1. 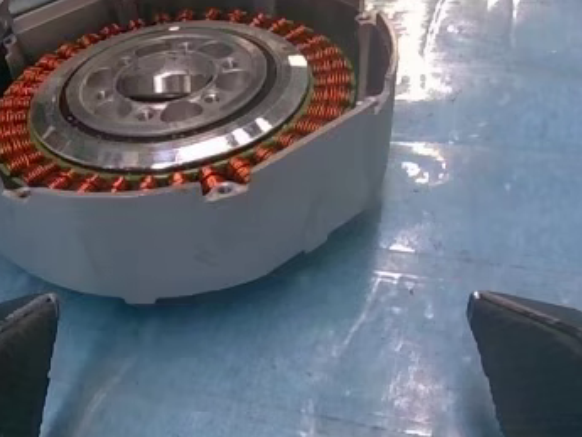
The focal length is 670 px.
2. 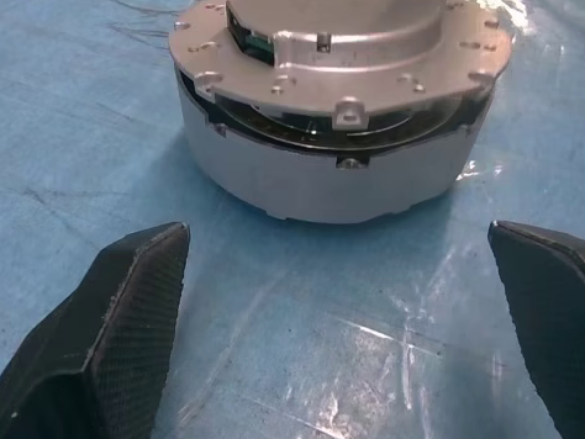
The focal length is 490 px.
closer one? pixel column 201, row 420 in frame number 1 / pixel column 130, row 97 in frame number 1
pixel column 201, row 420 in frame number 1

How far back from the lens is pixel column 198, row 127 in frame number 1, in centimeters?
13.0

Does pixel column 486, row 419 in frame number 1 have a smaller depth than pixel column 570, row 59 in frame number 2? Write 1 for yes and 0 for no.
1

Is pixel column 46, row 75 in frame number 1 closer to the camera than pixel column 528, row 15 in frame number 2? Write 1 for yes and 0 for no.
1

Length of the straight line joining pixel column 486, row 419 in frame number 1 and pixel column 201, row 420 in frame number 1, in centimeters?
4.7

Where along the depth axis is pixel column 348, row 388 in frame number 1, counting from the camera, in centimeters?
11.7

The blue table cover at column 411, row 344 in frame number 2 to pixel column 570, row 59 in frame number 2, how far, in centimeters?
17.2

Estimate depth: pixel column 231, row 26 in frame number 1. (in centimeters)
16.1

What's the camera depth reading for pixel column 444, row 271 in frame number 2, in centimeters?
13.6

